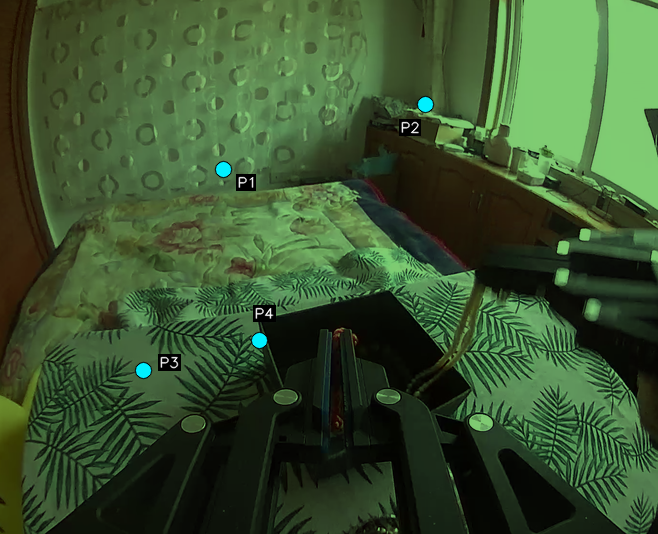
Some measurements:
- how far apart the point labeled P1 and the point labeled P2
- Around 59.4 in
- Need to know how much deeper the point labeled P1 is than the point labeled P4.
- Around 61.8 in
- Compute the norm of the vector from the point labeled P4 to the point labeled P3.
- Around 5.0 in
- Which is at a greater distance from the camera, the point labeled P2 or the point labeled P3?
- The point labeled P2
